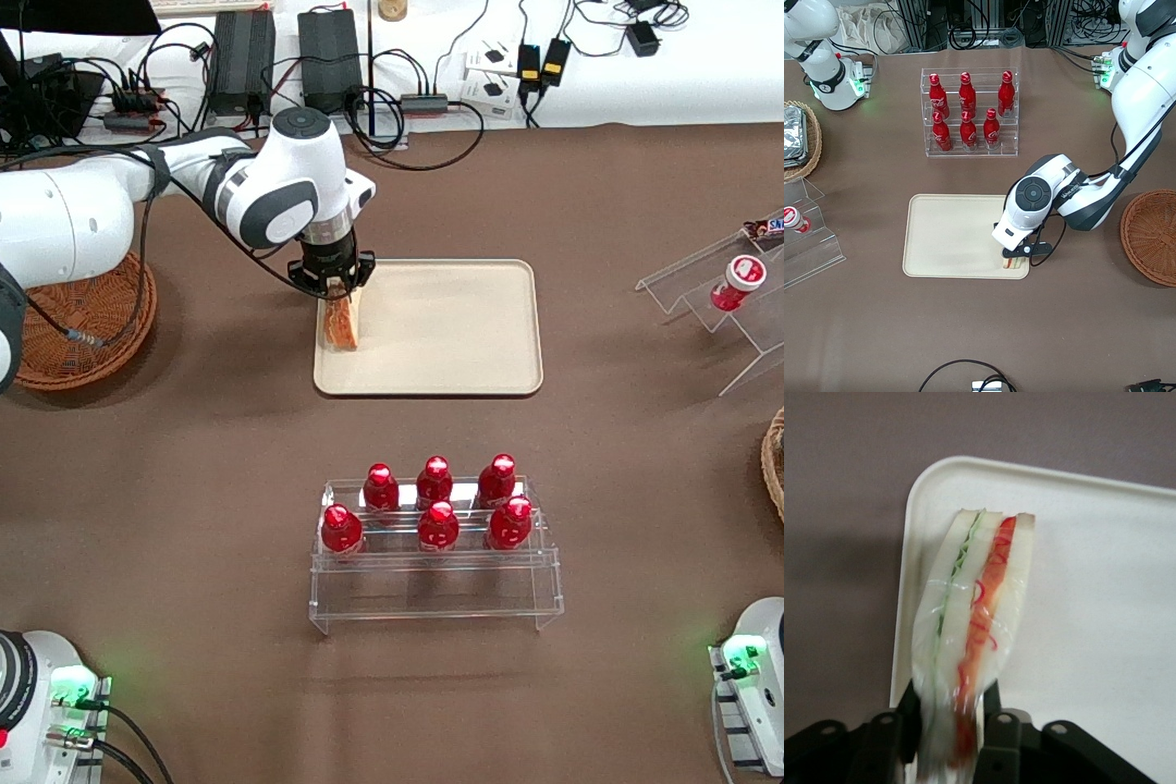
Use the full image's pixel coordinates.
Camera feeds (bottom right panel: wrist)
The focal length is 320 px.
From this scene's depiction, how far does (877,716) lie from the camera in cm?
11.7

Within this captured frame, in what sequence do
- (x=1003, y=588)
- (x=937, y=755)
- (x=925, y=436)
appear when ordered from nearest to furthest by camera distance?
(x=937, y=755)
(x=1003, y=588)
(x=925, y=436)

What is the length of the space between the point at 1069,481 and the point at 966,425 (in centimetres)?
7.5

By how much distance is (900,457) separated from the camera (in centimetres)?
20.2

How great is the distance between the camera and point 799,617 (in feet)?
0.719

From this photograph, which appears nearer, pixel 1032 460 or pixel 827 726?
pixel 827 726

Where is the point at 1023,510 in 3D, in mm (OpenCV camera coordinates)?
(29, -51, 211)

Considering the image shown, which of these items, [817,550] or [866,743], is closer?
[866,743]

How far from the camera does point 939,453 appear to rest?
0.202 meters

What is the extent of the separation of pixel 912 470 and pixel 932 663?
0.430ft

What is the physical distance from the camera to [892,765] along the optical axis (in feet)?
0.282

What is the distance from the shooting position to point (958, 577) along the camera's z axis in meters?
0.156

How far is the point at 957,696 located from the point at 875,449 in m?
0.162

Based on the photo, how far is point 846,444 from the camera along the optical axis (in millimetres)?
198

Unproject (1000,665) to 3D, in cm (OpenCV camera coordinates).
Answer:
(0.9, 3.3, 13.5)

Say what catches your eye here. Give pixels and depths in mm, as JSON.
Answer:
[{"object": "sandwich", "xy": [975, 612], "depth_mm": 143}]

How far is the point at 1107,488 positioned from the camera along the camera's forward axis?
212mm

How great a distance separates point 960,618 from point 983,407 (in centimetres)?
13.9
